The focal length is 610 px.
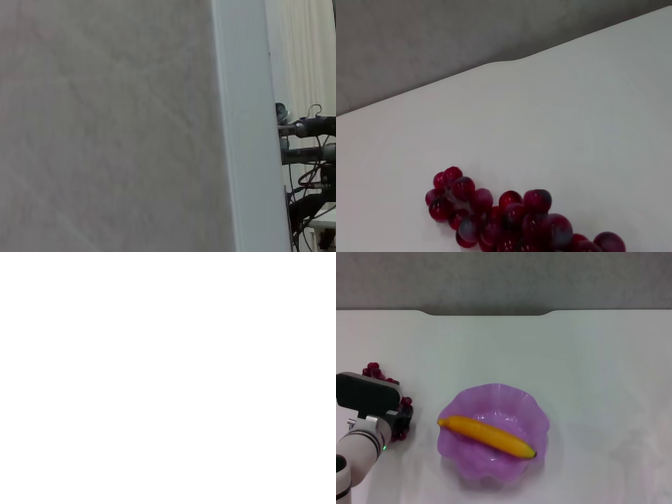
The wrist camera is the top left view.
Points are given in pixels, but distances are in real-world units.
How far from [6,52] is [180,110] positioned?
20.2 centimetres

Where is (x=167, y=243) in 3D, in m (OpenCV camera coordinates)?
(-0.001, 0.128, 0.665)

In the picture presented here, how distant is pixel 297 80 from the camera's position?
3.784m

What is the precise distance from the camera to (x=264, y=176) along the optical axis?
2.291 feet

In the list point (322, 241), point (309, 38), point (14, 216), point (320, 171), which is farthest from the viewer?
point (309, 38)

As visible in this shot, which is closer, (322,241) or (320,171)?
(320,171)

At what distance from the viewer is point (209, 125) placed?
0.694 metres

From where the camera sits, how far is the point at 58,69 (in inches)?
25.58

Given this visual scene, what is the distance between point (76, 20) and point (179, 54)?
0.400 ft

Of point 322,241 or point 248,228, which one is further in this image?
point 322,241

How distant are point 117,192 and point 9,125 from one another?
13.7cm

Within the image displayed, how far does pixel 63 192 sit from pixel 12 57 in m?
0.153

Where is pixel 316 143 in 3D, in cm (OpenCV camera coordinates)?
(52.9, 6.1, 222.9)

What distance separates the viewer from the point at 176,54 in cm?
69.2

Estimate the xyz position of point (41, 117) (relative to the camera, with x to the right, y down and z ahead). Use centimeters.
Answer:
(-13.5, -0.9, 64.0)

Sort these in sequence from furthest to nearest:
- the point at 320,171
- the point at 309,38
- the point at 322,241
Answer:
the point at 309,38 > the point at 322,241 > the point at 320,171

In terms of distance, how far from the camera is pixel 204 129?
0.692 m

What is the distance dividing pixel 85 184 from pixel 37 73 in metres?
0.129

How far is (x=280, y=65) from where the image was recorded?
3.985 m

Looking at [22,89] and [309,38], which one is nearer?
[22,89]

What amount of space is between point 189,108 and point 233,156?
72mm

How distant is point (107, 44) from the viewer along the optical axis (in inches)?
26.33

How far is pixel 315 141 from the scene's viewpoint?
2232 millimetres
